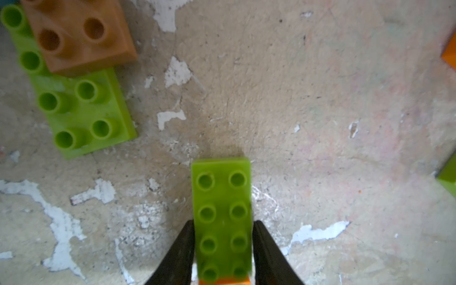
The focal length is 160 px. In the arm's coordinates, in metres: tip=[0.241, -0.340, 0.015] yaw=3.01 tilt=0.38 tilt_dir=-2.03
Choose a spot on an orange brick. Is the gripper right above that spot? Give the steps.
Orange brick: pixel (81, 33)
Going straight down, the gripper lands at: (226, 230)
Error right in the image ≈ -0.055 m
Error up in the image ≈ 0.092 m
Image right, in the arm's axes = (cos(yaw), sin(yaw)) = (cos(3.01), sin(3.01)) = (-0.991, 0.131)
Image up, in the arm's axes = (-sin(yaw), cos(yaw)) = (-0.131, -0.991)
Move = error right * image right + error up * image up = -0.055 * (-0.991, 0.131) + 0.092 * (-0.131, -0.991) = (0.042, -0.098) m
Target = tip + move = (0.241, -0.340) + (0.042, -0.098) = (0.283, -0.438) m
Distance to move = sqrt(0.042^2 + (-0.098)^2) = 0.107 m
Lined up (within 0.02 m)? 0.107 >= 0.02, so no
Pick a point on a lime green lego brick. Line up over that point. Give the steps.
Lime green lego brick: pixel (220, 176)
Going straight down, the gripper lands at: (226, 230)
Error right in the image ≈ -0.003 m
Error up in the image ≈ 0.034 m
Image right, in the arm's axes = (cos(yaw), sin(yaw)) = (cos(3.01), sin(3.01)) = (-0.991, 0.131)
Image up, in the arm's axes = (-sin(yaw), cos(yaw)) = (-0.131, -0.991)
Move = error right * image right + error up * image up = -0.003 * (-0.991, 0.131) + 0.034 * (-0.131, -0.991) = (-0.001, -0.034) m
Target = tip + move = (0.241, -0.340) + (-0.001, -0.034) = (0.240, -0.374) m
Distance to move = sqrt((-0.001)^2 + (-0.034)^2) = 0.034 m
Lined up before the move (within 0.02 m)? 0.034 >= 0.02, so no
